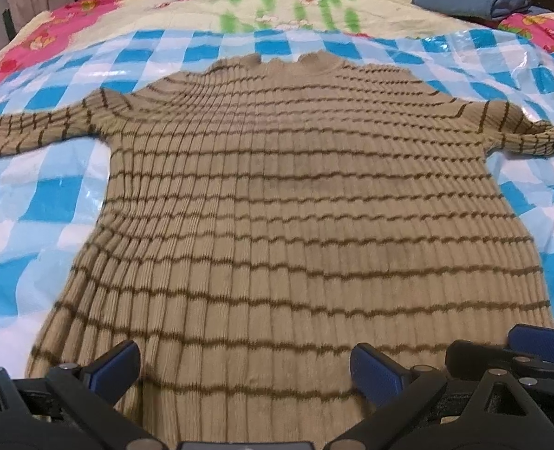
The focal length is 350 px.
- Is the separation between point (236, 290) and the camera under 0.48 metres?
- Yes
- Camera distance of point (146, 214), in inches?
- It's 9.8 inches away.
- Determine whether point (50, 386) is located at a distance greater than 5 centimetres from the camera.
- Yes
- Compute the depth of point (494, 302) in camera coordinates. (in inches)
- Approximately 7.6 inches.
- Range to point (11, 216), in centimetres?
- Roughly 25.0 centimetres.
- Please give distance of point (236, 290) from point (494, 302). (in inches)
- It's about 6.7 inches.
